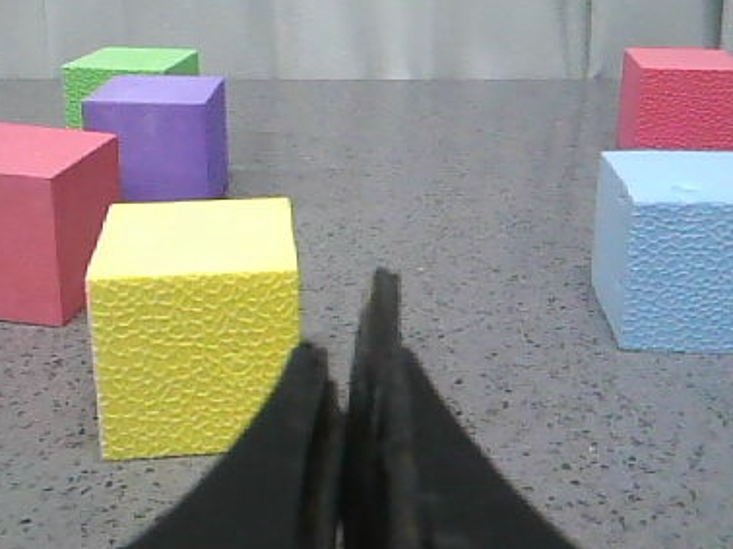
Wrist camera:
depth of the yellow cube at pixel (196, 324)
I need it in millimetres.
roughly 275 millimetres
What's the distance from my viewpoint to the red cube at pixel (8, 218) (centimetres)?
roughly 35.3 centimetres
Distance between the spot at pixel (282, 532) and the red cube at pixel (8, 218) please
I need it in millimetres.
roughly 310 millimetres
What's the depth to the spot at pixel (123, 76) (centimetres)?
roughly 49.8 centimetres
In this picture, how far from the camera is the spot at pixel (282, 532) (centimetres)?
roughly 7.2 centimetres
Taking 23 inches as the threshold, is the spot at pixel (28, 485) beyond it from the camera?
no
